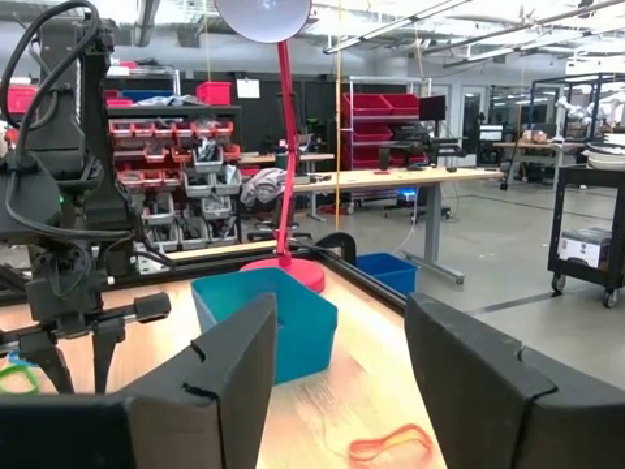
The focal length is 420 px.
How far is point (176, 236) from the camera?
233.9 centimetres

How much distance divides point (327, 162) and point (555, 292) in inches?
74.10

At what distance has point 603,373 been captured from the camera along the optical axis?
72.73 inches

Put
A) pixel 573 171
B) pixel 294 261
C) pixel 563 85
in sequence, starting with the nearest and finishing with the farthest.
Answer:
pixel 294 261 < pixel 573 171 < pixel 563 85

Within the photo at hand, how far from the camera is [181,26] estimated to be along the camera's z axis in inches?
184.98

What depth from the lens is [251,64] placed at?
4794mm

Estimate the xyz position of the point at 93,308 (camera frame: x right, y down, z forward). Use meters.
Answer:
(-0.195, 0.065, 0.367)

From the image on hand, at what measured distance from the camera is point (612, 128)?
4767 millimetres

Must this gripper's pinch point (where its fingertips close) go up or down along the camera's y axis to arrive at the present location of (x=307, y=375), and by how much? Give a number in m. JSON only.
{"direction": "down", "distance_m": 0.130}

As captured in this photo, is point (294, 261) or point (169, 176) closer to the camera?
point (294, 261)

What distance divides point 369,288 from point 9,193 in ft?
1.610

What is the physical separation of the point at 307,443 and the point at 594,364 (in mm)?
2049

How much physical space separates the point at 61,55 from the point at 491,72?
5.850 metres

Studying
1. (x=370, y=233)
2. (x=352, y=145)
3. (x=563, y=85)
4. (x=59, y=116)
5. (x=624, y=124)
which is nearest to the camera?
(x=59, y=116)

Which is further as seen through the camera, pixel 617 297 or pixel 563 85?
pixel 563 85

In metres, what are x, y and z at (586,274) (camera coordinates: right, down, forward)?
(1.574, 0.229, 2.467)

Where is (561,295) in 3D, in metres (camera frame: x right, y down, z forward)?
(1.527, 0.372, 2.628)

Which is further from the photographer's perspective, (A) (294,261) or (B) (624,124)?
(B) (624,124)

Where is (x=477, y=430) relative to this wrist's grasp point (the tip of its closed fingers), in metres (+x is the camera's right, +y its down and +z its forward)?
(0.021, 0.015, -0.036)

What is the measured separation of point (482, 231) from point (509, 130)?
190.2 centimetres

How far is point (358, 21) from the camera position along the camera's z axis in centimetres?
497.8

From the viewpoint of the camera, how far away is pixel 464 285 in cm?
282.7

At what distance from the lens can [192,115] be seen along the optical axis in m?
2.322

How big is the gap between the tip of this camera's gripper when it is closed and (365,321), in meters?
0.477

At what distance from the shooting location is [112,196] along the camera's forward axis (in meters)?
0.612

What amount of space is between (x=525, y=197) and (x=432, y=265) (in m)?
2.949

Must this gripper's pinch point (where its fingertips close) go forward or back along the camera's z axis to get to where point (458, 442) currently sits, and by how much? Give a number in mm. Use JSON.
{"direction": "back", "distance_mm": 30}
